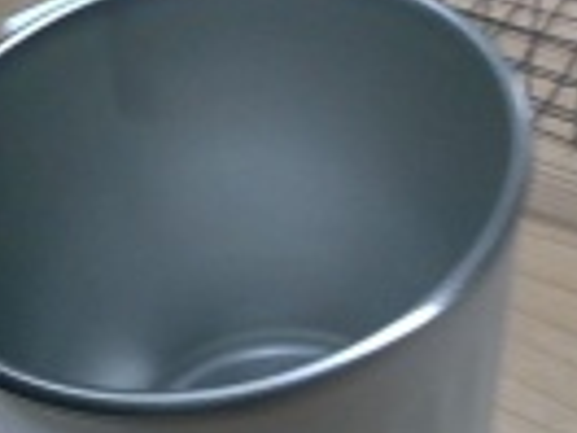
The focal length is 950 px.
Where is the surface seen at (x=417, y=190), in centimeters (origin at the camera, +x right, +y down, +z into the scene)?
(2.2, -0.5, 16.9)

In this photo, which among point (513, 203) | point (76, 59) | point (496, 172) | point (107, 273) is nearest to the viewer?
point (513, 203)

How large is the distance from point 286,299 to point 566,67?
0.13 m

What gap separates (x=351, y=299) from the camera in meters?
0.20

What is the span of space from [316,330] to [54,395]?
115 millimetres

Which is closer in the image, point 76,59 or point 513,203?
point 513,203

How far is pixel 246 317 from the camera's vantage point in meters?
0.21

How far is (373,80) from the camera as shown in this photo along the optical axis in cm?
16.0

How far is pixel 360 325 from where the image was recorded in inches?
8.19

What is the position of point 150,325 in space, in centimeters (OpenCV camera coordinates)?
(-2.9, 2.3, 19.7)

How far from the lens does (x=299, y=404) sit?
101 mm

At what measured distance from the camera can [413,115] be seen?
0.519 ft

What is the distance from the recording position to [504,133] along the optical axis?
0.13m

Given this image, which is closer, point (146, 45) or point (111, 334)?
point (146, 45)

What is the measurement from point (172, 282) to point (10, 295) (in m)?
0.04

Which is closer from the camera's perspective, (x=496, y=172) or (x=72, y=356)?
(x=496, y=172)

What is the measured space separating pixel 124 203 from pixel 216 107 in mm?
25

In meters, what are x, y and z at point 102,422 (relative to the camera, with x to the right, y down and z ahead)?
(-0.020, 0.022, 0.102)

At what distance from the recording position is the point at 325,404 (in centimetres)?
10.3

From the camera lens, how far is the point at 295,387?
0.10m

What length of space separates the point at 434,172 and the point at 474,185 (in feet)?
0.04

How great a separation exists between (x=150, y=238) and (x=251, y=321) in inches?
1.42

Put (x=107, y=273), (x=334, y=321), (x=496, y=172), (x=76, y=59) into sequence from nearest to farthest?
(x=496, y=172), (x=76, y=59), (x=107, y=273), (x=334, y=321)
